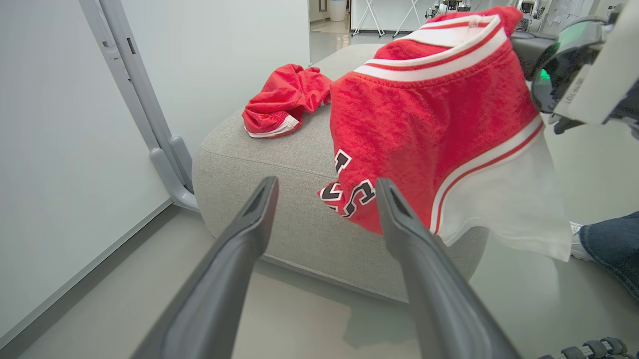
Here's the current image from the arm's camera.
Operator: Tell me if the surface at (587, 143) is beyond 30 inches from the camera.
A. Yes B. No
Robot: A
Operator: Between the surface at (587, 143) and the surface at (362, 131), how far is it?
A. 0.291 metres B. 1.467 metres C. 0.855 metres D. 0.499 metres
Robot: B
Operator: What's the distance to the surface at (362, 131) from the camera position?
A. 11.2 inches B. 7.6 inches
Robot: B
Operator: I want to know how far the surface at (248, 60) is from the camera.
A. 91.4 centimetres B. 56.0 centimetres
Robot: A
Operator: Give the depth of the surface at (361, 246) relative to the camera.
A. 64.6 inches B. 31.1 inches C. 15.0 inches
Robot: C
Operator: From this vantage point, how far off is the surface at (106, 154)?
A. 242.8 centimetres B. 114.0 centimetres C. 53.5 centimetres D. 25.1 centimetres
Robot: C
